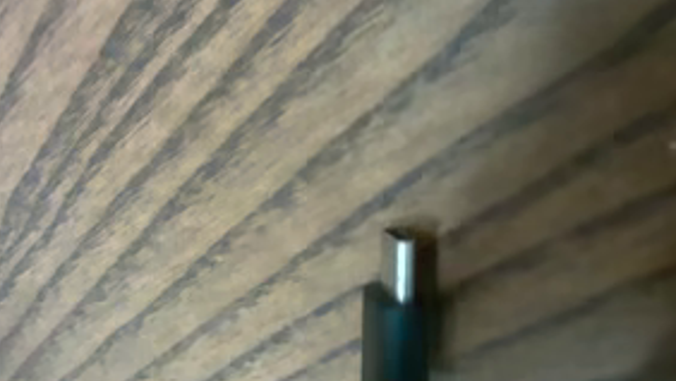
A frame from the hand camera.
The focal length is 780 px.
What's the depth of point (x=533, y=315) in this frame? (in cm)
Answer:
~8.7 cm.
Which object lies further away from the lens, point (x=643, y=10) or point (x=166, y=219)?
Answer:
Point (x=166, y=219).
Range to point (x=68, y=92)? (in cm)
Answer:
~12.5 cm.
Say how far point (x=475, y=212) is from point (x=533, y=315). (in cm)
Answer:
~1.4 cm.
What distance separates point (x=475, y=212) from the camera? (in cm)
Answer:
~8.7 cm.
Estimate the distance that separates point (x=643, y=10) and point (x=46, y=204). (in cm)
Answer:
~10.5 cm.
